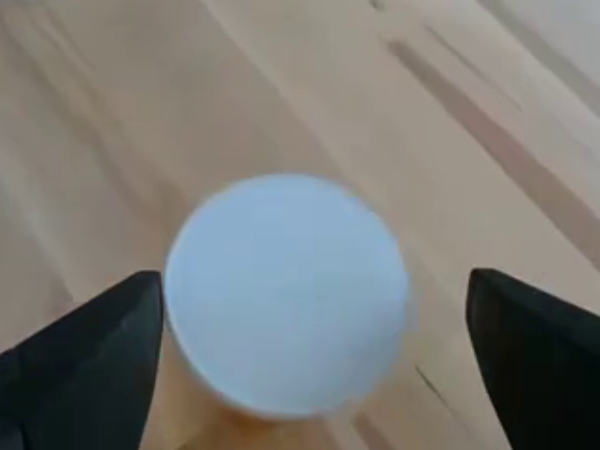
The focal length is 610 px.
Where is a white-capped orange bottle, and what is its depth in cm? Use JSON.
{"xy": [284, 297], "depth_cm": 10.7}
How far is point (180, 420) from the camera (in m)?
0.158
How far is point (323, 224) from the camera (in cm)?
11.3
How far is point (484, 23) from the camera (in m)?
0.219
